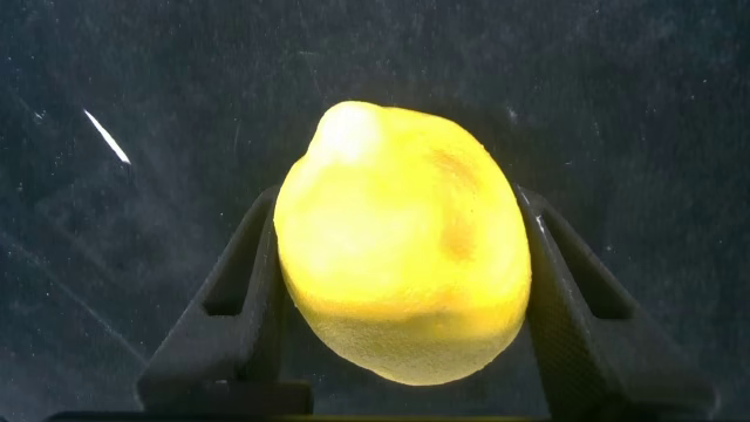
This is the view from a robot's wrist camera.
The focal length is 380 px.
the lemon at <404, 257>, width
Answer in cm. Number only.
6.3
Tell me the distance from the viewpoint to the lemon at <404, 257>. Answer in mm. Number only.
76
